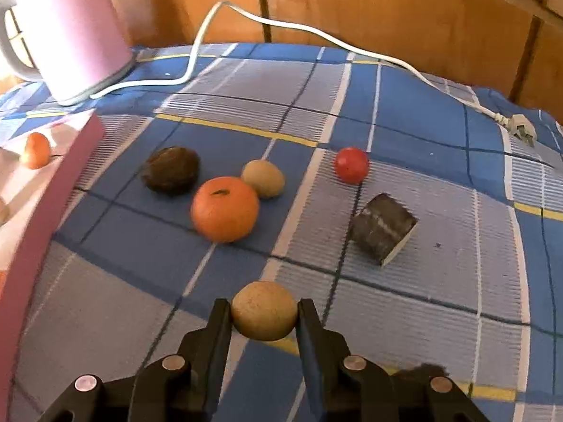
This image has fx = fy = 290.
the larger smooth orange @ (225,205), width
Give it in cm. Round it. Probably around 4 cm.
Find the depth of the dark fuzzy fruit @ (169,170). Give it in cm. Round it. 19 cm or so.
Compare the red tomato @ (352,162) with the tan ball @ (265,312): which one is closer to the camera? It looks like the tan ball is nearer.
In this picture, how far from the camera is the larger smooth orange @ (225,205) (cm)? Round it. Close to 15 cm.
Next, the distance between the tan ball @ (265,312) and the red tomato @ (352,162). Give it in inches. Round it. Around 5 in.
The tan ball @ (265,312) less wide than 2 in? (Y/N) Y.
